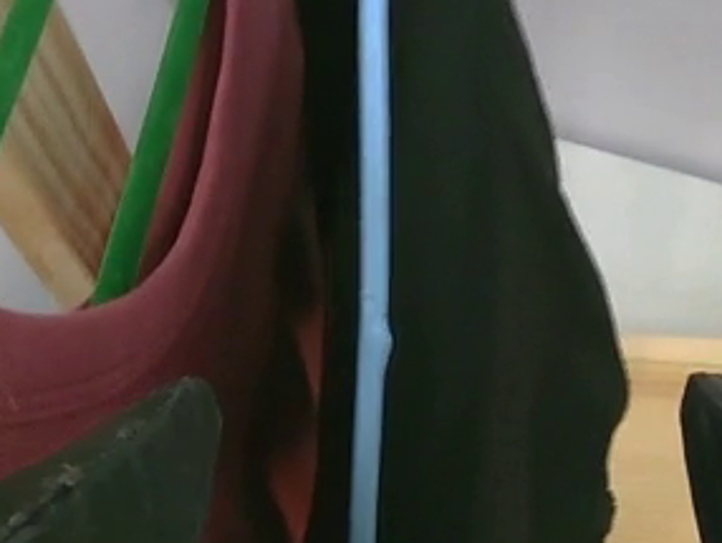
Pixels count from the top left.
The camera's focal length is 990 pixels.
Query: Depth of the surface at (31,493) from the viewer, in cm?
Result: about 10.3 cm
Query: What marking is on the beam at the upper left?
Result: It has visible wood grain lines.
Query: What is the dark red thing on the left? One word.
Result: Garment
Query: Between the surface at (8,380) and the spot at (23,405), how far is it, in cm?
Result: about 0.7 cm
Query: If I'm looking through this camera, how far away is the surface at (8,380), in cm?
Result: about 17.0 cm
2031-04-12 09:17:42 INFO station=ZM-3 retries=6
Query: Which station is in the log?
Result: The station in the log is ZM-3.
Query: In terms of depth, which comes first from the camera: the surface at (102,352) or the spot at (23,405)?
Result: the spot at (23,405)
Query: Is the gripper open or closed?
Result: The gripper is open.
